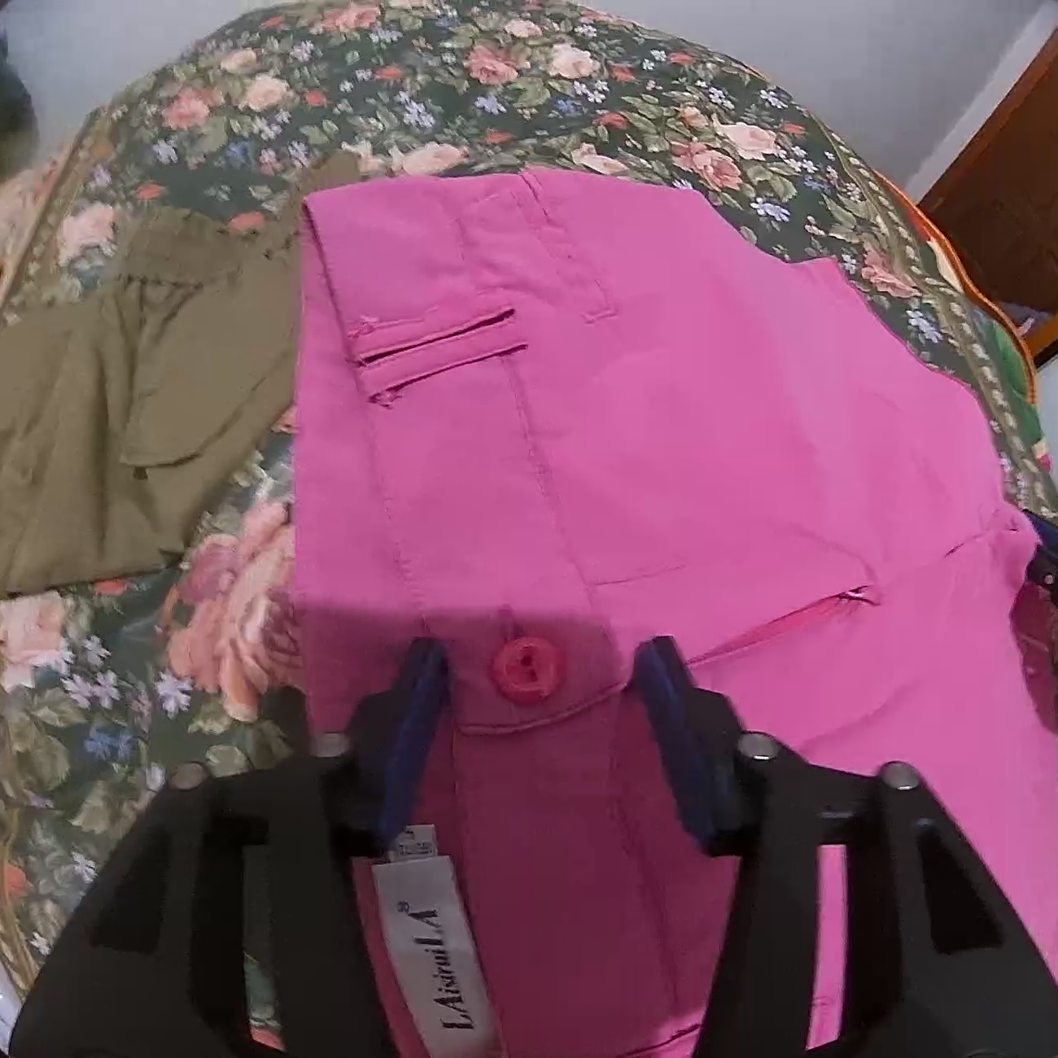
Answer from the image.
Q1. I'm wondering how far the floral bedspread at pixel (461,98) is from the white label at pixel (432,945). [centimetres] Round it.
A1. It comes to 48 cm.

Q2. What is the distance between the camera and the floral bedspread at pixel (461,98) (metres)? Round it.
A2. The floral bedspread at pixel (461,98) sits about 0.29 m away.

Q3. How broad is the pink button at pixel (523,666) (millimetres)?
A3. 16 mm or so.

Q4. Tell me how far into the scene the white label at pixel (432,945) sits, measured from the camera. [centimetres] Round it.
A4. Around 8 cm.

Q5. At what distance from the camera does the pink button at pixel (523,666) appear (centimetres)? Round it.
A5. 11 cm from the camera.

